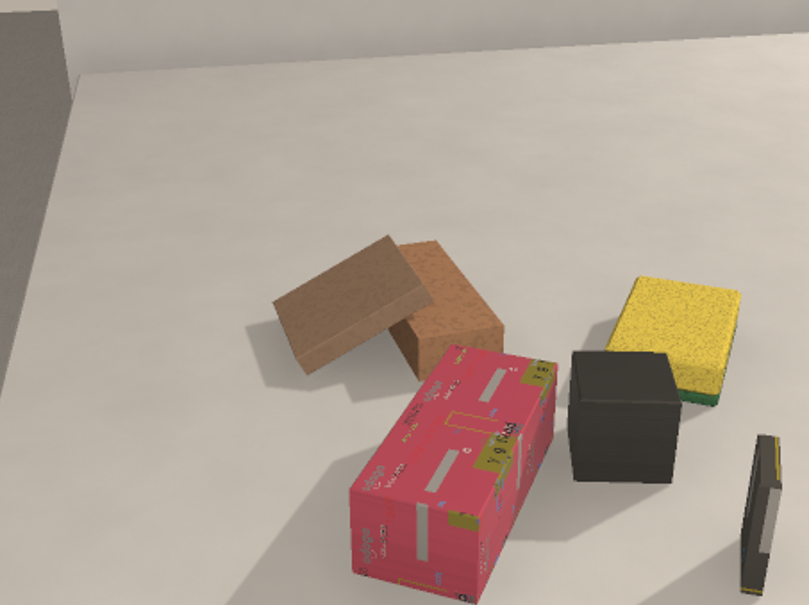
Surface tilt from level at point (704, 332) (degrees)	0 degrees
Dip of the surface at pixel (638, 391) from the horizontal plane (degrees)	1 degree
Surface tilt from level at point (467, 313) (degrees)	0 degrees
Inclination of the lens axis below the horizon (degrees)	27 degrees
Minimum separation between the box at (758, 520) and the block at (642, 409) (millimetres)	42 millimeters
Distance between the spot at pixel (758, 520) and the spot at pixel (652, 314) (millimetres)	189 millimeters
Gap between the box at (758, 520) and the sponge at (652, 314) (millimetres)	101 millimeters
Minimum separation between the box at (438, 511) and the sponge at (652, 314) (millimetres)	57 millimeters
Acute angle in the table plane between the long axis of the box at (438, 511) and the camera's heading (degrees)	22 degrees
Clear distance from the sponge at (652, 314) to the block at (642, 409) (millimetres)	29 millimeters
